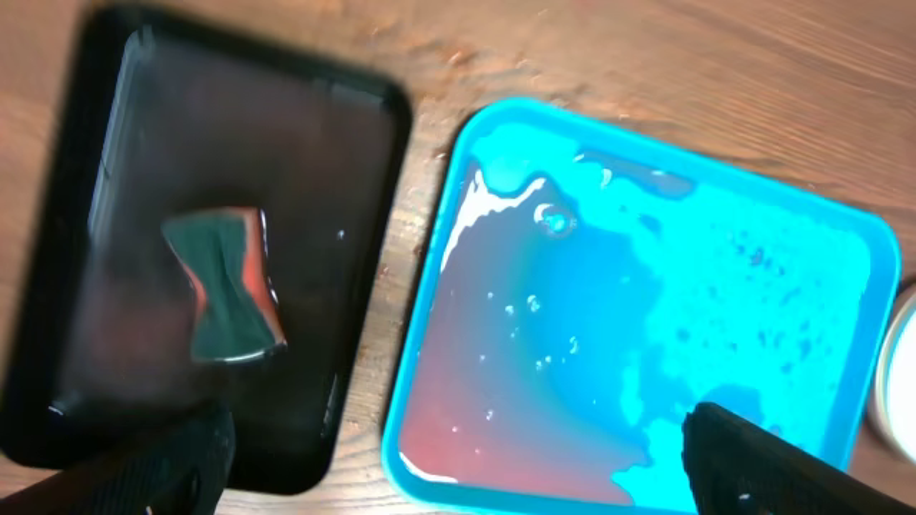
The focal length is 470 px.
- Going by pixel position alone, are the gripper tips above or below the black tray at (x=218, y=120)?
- below
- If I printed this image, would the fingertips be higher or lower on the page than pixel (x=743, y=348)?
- lower
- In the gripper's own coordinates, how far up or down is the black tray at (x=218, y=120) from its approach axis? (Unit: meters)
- 0.021 m up
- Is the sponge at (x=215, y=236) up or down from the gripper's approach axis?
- down
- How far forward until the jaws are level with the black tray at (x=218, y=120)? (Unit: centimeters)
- 23.4 cm
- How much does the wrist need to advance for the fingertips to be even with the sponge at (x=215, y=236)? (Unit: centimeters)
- 18.3 cm
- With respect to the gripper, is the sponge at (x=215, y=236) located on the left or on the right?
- left
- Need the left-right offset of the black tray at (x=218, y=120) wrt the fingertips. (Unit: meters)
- 0.155 m left
